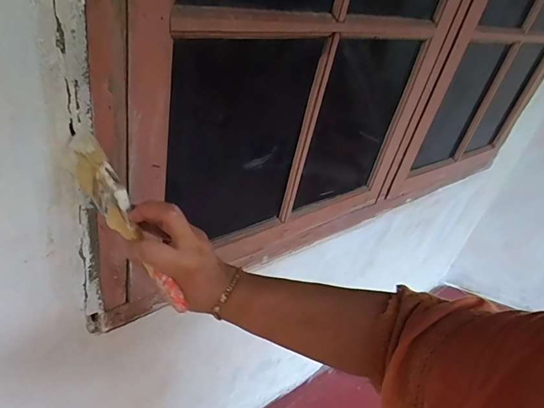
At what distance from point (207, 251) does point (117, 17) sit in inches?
9.56

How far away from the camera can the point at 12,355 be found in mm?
493

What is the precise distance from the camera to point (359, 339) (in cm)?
40.9

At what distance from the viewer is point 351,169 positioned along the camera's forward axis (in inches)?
32.77

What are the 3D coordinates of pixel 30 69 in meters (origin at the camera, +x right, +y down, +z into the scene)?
(-0.219, -0.122, 0.330)

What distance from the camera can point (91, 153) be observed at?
0.368 metres

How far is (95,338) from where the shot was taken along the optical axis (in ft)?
1.888

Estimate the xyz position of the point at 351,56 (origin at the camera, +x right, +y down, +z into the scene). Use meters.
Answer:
(0.124, -0.233, 0.614)

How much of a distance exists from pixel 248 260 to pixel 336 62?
15.03 inches

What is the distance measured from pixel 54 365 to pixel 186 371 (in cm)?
34.3

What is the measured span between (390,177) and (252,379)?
70.8 cm

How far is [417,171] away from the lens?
3.600 feet

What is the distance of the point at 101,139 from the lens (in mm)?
407

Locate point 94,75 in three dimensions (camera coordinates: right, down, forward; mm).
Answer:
(-177, -129, 368)

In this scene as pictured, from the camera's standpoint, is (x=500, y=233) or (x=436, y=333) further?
(x=500, y=233)

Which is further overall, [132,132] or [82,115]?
[132,132]

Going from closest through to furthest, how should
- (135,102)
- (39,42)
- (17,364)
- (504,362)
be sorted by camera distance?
(504,362) → (39,42) → (135,102) → (17,364)

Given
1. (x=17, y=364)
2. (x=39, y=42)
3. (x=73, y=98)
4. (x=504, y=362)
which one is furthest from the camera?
(x=17, y=364)

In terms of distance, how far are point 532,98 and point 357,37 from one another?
4.280 feet

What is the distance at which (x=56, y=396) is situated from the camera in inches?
23.34

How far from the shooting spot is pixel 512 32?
3.248 ft

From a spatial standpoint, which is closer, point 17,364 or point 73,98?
point 73,98

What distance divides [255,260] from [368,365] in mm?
373
